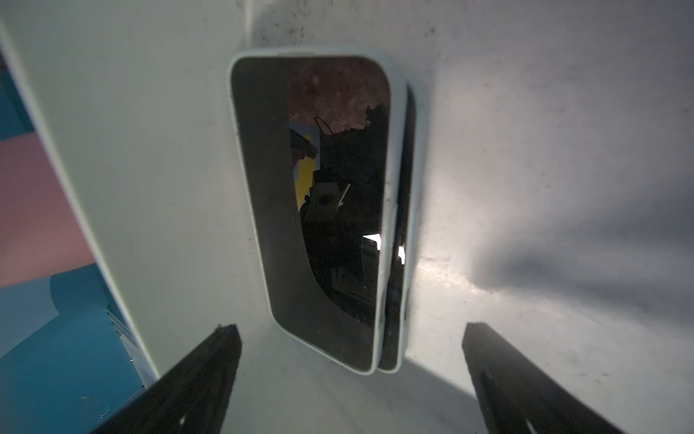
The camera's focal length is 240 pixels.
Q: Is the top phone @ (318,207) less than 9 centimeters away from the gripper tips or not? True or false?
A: True
